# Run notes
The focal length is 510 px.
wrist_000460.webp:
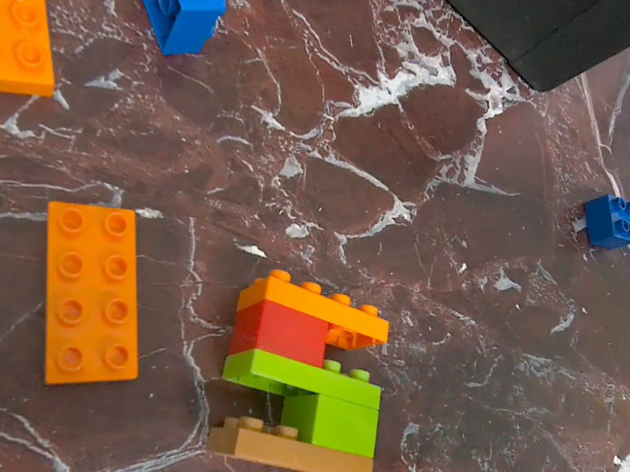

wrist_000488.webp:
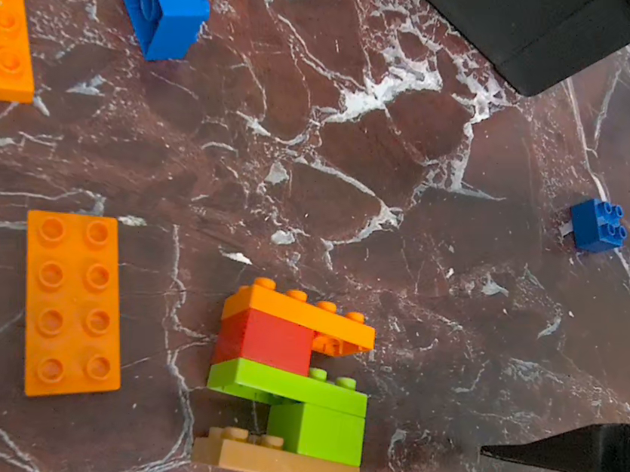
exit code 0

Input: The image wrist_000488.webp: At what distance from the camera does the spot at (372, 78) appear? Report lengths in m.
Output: 0.323 m
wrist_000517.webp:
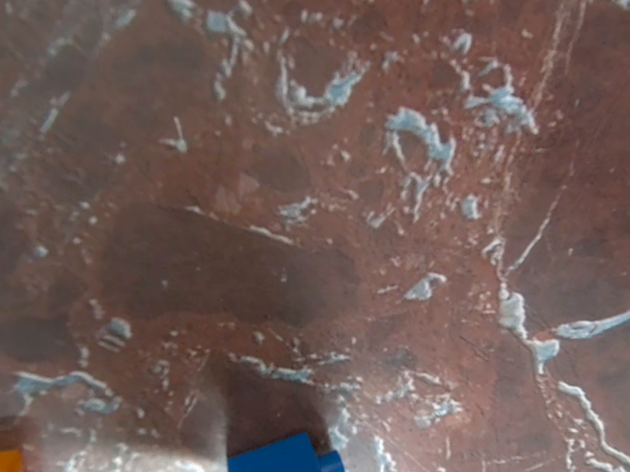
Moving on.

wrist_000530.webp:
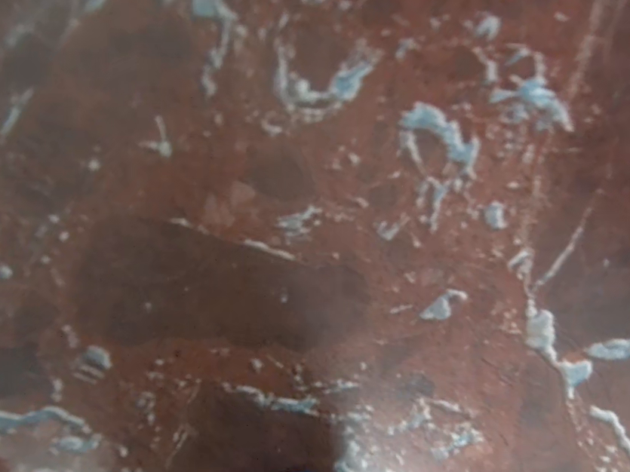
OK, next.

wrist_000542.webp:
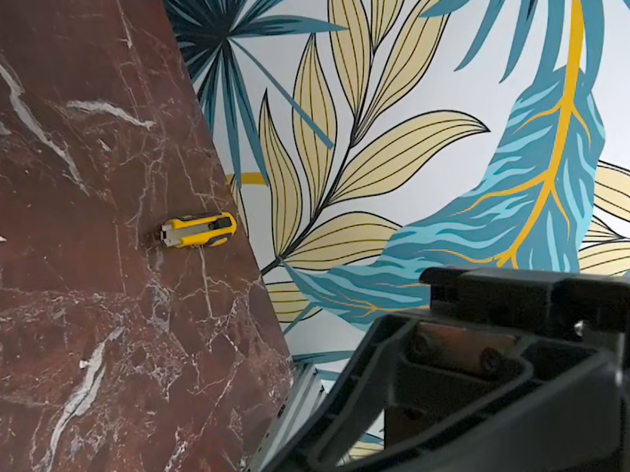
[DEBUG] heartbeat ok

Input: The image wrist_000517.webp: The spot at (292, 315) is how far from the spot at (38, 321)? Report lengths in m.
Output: 0.052 m
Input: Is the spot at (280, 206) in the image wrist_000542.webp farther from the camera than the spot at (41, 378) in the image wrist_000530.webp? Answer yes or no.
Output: yes
